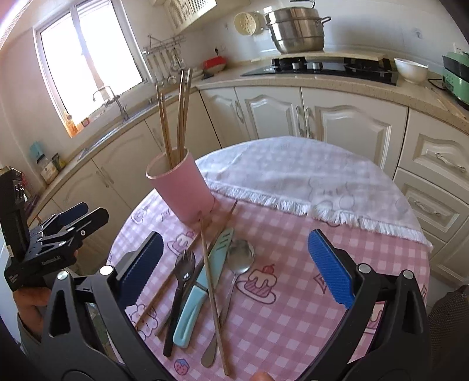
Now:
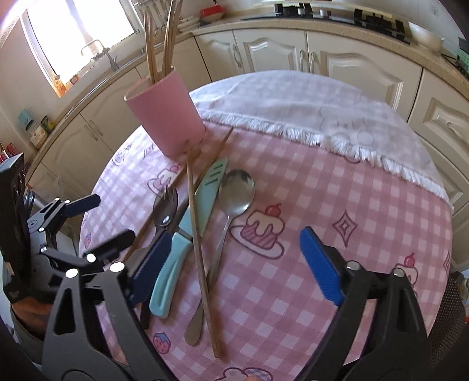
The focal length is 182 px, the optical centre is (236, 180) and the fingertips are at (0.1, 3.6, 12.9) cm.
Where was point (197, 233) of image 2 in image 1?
[211, 286]
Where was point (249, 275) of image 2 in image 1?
[250, 315]
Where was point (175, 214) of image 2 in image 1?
[194, 272]
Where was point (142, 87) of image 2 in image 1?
[160, 163]
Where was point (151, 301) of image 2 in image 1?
[174, 335]
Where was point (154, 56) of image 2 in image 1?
[167, 128]
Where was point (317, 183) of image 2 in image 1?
[302, 247]
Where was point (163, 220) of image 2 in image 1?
[184, 276]
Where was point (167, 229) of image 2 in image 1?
[187, 283]
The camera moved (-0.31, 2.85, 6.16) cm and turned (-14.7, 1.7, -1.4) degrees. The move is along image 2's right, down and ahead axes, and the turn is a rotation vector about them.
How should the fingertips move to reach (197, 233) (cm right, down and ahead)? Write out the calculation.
Match in image 1: (211, 286)
Lens distortion: too large to triangulate
Estimated depth ≈ 16.6 cm
Right of the camera ≈ -3.7 cm
Down from the camera ≈ 5.1 cm
From the fingertips = (right, down, depth) - fingertips = (-3.7, 5.1, 16.6) - (0.1, 3.6, 12.9) = (-3.8, 1.5, 3.7) cm
Between the fingers? no
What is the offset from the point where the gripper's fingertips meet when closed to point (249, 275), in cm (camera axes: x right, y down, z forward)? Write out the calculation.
Match in image 1: (250, 315)
Lens distortion: too large to triangulate
Estimated depth ≈ 14.1 cm
Right of the camera ≈ 1.1 cm
Down from the camera ≈ 8.1 cm
From the fingertips = (right, down, depth) - fingertips = (1.1, 8.1, 14.1) - (0.1, 3.6, 12.9) = (1.0, 4.5, 1.2) cm
Between the fingers? no
